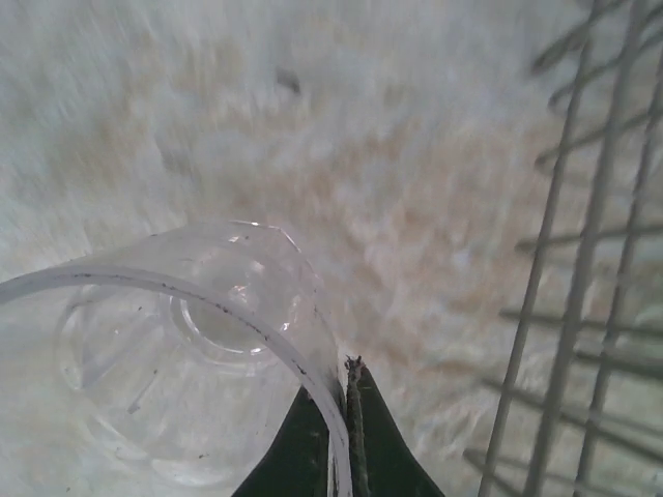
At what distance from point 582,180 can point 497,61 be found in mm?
82

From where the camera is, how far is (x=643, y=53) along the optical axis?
0.24 meters

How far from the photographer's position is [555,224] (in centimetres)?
22.0

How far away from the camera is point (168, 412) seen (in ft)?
0.56

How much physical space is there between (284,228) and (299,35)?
0.10 meters

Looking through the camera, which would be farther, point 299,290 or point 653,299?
point 653,299

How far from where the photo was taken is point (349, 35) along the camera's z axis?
203 mm

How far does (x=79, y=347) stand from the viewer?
164mm

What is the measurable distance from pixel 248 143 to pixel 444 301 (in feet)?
0.40

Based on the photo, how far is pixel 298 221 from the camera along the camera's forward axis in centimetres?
19.0

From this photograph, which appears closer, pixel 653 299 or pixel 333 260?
pixel 333 260

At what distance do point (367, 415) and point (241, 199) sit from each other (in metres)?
0.13

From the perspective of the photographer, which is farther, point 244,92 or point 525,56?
point 525,56

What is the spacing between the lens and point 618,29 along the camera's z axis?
241mm

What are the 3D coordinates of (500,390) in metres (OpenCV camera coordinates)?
(0.087, 0.071, 0.205)

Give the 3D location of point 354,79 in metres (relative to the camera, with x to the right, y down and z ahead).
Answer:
(0.012, -0.085, 0.202)

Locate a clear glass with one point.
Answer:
(186,342)

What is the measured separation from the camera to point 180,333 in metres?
0.17
